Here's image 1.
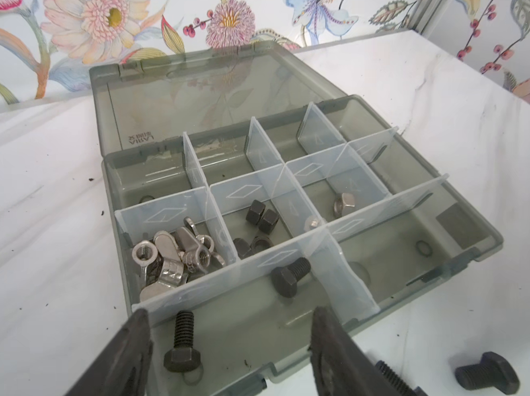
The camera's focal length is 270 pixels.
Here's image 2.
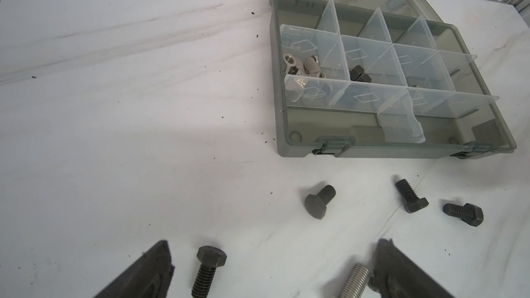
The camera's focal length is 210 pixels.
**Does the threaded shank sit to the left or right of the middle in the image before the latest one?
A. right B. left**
B. left

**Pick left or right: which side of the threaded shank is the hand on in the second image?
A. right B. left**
B. left

